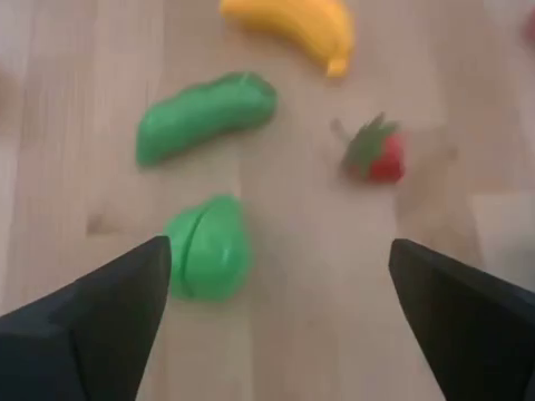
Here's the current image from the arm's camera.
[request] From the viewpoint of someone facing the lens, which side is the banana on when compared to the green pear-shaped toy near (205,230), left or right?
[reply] Left.
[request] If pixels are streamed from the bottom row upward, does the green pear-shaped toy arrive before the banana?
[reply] Yes.
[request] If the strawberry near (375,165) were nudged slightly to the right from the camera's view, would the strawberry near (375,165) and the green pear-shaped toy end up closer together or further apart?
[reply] Further apart.
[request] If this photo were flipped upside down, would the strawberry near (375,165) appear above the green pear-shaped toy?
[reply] No.
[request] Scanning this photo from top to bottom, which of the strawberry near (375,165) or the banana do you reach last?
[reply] The strawberry.
